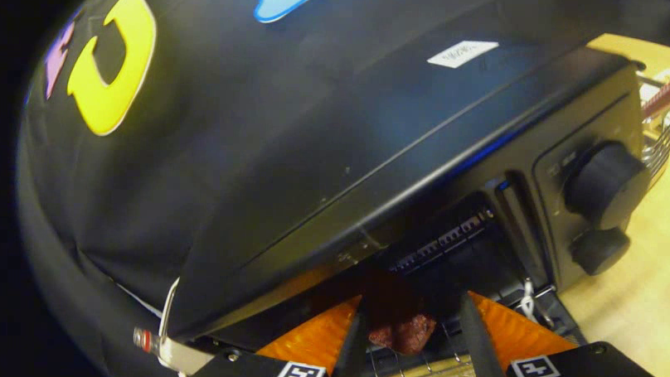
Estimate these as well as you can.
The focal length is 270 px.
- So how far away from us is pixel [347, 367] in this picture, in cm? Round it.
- Roughly 8 cm
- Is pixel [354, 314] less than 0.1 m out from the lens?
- No
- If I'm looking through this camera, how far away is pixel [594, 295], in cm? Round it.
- Roughly 12 cm
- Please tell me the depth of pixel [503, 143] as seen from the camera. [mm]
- Roughly 59 mm
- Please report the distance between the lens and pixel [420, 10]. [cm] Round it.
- Roughly 30 cm
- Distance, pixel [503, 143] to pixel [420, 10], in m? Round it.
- Roughly 0.38 m
